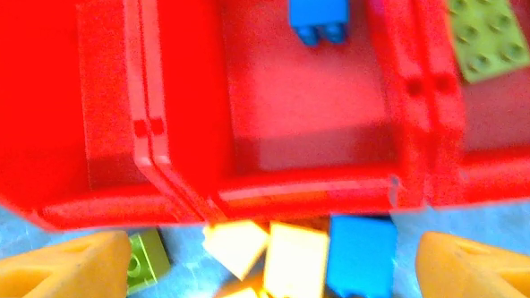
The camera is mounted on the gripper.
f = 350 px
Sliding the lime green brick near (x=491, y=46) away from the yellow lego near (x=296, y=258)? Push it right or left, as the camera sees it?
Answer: Right.
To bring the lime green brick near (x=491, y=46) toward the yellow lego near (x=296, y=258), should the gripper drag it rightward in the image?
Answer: No.
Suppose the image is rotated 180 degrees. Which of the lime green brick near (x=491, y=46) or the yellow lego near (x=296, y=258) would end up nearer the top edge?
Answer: The yellow lego.
